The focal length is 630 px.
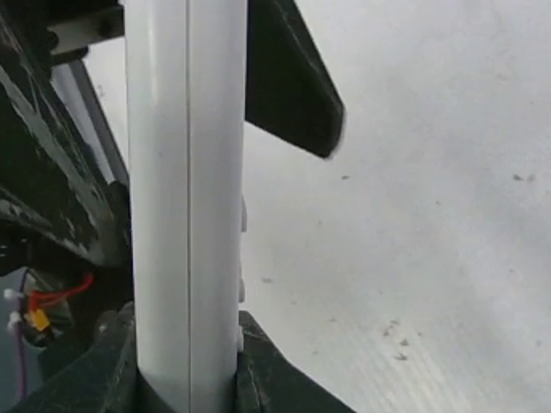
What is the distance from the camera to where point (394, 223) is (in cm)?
36.2

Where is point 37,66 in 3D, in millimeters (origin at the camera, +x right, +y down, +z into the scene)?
(-46, -27, 118)

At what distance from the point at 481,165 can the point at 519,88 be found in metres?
0.045

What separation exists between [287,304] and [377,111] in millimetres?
129

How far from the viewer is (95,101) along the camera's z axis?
0.565m

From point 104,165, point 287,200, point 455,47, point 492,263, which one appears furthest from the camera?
point 104,165

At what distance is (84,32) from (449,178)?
225 millimetres

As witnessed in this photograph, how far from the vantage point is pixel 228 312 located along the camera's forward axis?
0.099 meters

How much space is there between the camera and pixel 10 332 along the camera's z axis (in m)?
0.528

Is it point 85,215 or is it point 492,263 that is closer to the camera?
point 85,215

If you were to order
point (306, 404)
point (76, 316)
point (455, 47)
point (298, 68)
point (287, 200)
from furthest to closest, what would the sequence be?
point (76, 316), point (287, 200), point (455, 47), point (298, 68), point (306, 404)

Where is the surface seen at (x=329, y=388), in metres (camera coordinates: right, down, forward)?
(0.029, 0.101, 0.350)

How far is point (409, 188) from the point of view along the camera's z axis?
36.5 cm

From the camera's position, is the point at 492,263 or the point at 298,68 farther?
the point at 492,263

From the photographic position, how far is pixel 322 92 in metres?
0.154

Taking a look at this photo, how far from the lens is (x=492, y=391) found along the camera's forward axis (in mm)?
306

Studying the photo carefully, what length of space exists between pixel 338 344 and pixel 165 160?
28.4 cm

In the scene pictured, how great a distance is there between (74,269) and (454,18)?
312 mm

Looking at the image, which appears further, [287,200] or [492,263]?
[287,200]

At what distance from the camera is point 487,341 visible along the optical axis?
0.314 meters

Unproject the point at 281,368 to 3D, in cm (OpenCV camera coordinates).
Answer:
(0.1, 2.7, 10.3)

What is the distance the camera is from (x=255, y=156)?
0.437 meters
